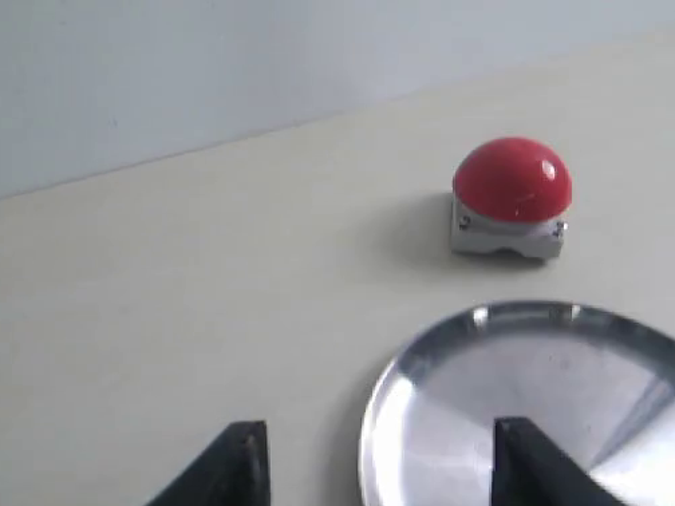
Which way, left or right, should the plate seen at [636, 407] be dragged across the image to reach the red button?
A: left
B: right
A
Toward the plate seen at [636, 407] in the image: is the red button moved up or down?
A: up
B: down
B
